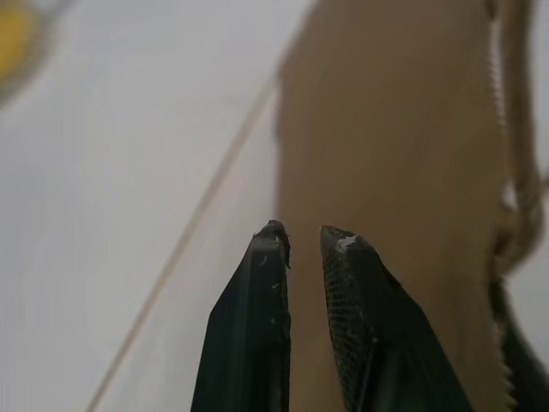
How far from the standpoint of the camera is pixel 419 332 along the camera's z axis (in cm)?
6.0

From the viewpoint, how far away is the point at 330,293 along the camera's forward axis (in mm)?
88

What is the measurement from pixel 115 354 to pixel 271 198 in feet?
0.444

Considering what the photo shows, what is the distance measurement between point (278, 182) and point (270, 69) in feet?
0.328

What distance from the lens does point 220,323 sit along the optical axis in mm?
63

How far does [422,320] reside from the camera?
6.2 cm

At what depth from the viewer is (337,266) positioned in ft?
0.260

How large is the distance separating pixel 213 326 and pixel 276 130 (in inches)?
7.59

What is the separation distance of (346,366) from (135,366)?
17.0 centimetres

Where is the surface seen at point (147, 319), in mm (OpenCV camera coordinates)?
(-79, 70, 209)

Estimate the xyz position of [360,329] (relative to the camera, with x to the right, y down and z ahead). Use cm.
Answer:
(1.6, 2.3, 6.3)

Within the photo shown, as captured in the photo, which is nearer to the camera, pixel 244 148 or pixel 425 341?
pixel 425 341

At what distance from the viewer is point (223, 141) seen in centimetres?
25.0

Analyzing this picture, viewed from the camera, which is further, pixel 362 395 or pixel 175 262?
pixel 175 262

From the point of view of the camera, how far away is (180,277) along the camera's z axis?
0.216 metres

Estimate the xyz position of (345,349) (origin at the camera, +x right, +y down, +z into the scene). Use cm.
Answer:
(1.6, 3.1, 7.4)

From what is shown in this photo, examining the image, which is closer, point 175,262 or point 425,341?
point 425,341

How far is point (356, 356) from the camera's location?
67mm

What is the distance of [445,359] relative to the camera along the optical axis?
5.7 centimetres

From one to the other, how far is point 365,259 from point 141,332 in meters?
0.179

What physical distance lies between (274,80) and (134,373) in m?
0.221
